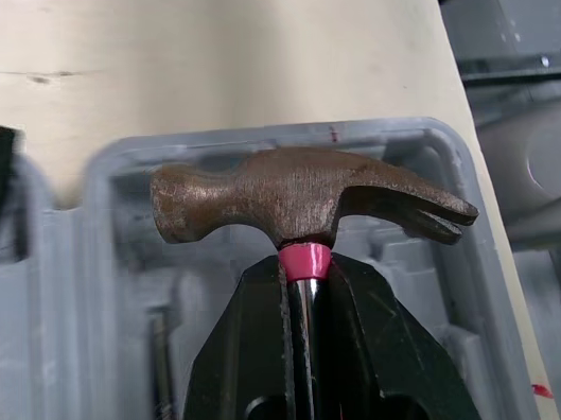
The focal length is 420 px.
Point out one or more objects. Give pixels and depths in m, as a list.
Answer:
- hammer (296, 194): 0.096 m

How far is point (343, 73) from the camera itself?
0.164m

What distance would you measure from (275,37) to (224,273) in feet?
0.314

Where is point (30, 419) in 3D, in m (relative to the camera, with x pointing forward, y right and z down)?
(0.099, -0.062, 0.052)

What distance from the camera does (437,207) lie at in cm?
9.3

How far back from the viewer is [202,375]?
2.48 inches

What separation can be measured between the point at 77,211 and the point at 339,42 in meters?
0.117

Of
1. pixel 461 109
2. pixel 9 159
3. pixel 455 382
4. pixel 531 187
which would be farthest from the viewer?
pixel 531 187

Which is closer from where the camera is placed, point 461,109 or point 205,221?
point 205,221

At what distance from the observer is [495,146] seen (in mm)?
283

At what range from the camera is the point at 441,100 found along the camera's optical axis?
16.8cm

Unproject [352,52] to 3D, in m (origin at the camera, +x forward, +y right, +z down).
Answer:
(0.168, 0.028, -0.062)

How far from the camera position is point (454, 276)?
0.134 m

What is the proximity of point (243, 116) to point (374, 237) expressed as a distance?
63 mm

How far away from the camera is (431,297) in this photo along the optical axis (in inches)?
5.22

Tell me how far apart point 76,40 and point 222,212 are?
3.93 inches

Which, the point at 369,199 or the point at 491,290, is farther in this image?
the point at 491,290

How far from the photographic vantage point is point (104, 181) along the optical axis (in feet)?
0.387
